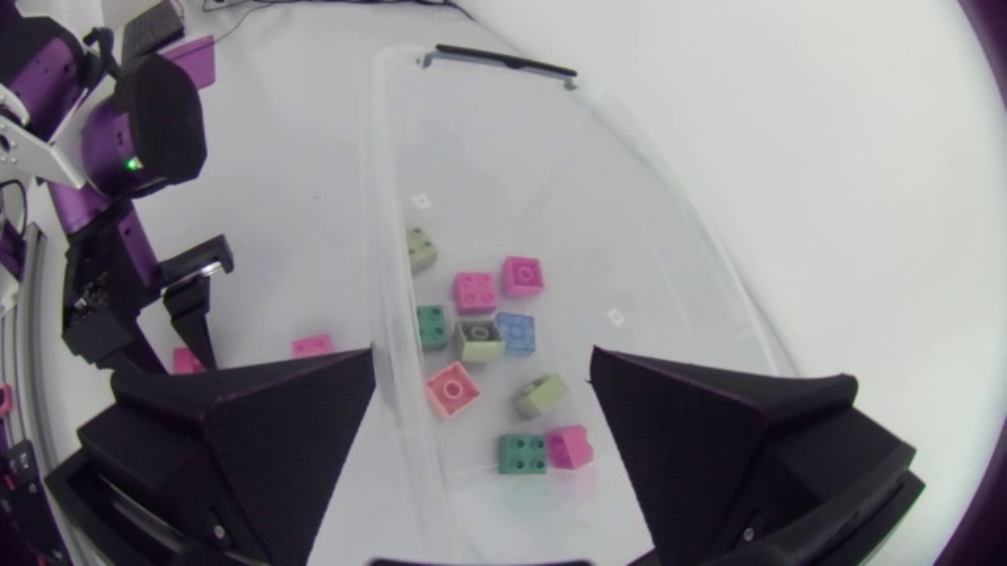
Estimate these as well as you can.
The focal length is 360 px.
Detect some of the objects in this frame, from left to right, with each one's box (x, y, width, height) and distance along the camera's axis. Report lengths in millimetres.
pink toy brick: [291, 335, 43, 23], 238 mm
light green toy brick: [406, 228, 31, 46], 304 mm
dark green toy brick: [417, 305, 31, 46], 275 mm
pink toy brick: [425, 362, 55, 56], 250 mm
pink toy brick: [453, 272, 44, 44], 297 mm
light green toy brick: [455, 321, 50, 42], 264 mm
blue toy brick: [496, 313, 41, 44], 290 mm
dark green toy brick: [499, 434, 47, 41], 239 mm
pink toy brick: [502, 256, 42, 41], 321 mm
light green toy brick: [515, 374, 53, 44], 266 mm
pink toy brick: [546, 426, 47, 44], 234 mm

